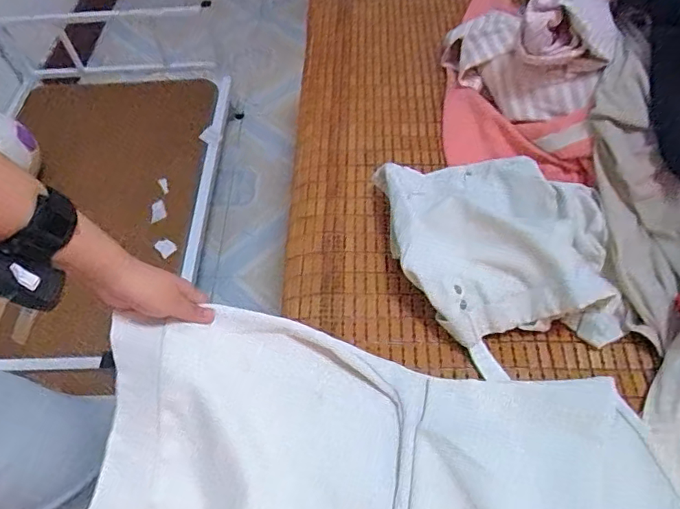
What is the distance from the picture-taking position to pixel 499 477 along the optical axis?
0.470 m

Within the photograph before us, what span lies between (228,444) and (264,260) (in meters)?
0.849

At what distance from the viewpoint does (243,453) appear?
0.500 metres

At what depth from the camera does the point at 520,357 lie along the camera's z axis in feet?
1.915

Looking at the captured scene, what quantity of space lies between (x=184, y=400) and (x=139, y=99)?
4.149 feet

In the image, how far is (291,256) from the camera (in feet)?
2.274

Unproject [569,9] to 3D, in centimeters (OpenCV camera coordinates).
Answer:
(30.1, -32.2, 66.8)

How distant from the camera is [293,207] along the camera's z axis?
738mm

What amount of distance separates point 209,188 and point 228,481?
3.309 ft

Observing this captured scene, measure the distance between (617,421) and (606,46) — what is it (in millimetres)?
503

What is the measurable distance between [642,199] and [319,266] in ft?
1.345

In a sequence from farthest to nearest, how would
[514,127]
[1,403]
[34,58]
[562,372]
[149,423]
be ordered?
1. [34,58]
2. [514,127]
3. [562,372]
4. [149,423]
5. [1,403]

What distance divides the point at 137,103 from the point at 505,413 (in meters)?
1.412

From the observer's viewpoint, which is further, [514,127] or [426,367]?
[514,127]

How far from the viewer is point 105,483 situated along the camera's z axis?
0.489 m

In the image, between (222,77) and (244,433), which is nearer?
(244,433)

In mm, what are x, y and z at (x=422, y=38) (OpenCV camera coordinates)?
(156, -412, 964)

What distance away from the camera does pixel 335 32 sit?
980 mm

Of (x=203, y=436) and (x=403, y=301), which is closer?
(x=203, y=436)

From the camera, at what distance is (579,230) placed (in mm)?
610

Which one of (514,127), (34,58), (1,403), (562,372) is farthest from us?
(34,58)

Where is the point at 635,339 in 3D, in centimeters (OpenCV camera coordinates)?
(34.0, 9.8, 58.4)

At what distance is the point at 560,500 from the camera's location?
18.03 inches
